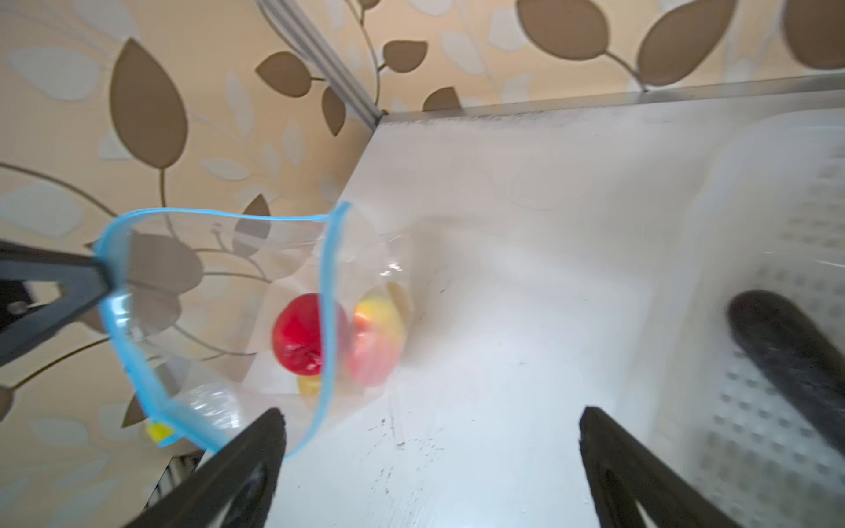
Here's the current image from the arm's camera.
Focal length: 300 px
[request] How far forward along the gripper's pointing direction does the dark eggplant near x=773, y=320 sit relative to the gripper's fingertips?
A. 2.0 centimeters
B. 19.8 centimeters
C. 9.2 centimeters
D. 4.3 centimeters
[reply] C. 9.2 centimeters
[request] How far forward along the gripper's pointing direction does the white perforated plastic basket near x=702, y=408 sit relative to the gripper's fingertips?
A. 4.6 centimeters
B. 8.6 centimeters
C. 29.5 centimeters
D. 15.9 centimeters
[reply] B. 8.6 centimeters
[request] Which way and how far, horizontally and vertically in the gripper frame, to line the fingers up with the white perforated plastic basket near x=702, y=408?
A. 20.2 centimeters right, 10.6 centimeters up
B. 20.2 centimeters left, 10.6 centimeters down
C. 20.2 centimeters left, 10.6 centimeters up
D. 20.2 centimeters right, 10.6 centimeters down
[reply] D. 20.2 centimeters right, 10.6 centimeters down
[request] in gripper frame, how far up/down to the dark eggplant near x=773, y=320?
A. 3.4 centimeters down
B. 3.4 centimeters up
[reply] A. 3.4 centimeters down
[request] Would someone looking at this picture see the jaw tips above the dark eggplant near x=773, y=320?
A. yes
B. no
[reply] B. no
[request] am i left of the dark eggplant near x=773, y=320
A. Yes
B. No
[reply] A. Yes
